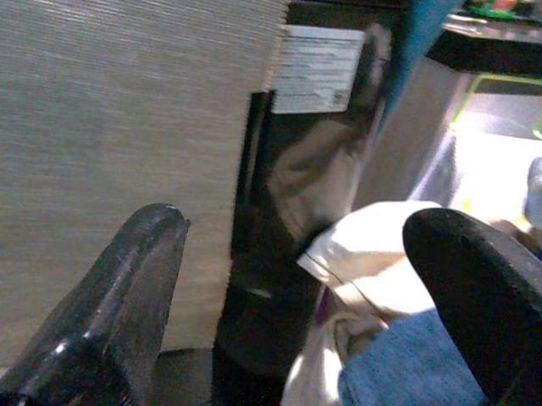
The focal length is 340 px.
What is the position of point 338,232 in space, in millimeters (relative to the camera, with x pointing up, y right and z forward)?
(-28, 58, 295)

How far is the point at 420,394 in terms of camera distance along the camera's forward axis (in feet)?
0.552

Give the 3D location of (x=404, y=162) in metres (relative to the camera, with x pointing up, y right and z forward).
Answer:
(0.066, 0.237, 0.609)

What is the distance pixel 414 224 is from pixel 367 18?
16.3 centimetres

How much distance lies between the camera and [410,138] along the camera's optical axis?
587 mm

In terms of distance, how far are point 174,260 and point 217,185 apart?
0.138 metres

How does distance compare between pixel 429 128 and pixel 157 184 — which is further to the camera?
pixel 429 128

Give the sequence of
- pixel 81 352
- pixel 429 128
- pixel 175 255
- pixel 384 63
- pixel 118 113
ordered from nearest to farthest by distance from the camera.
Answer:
pixel 81 352
pixel 175 255
pixel 118 113
pixel 384 63
pixel 429 128

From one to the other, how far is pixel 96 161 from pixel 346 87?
6.42 inches

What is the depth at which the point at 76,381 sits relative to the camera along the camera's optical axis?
0.052 metres

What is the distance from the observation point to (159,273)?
0.079m

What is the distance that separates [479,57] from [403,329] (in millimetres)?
441

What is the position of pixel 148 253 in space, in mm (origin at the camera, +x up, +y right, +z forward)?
(-11, -26, 73)

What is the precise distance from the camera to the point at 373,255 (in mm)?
276

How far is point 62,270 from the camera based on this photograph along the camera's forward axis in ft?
0.766

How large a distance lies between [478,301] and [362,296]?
168 mm

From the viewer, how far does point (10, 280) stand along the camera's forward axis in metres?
0.229

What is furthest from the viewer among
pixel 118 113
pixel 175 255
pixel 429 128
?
pixel 429 128

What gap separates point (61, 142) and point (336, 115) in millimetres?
172

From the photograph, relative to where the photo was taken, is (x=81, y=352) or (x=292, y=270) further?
(x=292, y=270)

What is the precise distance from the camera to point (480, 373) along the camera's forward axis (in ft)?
0.243

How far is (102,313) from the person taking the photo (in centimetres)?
5.7

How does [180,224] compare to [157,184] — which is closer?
[180,224]
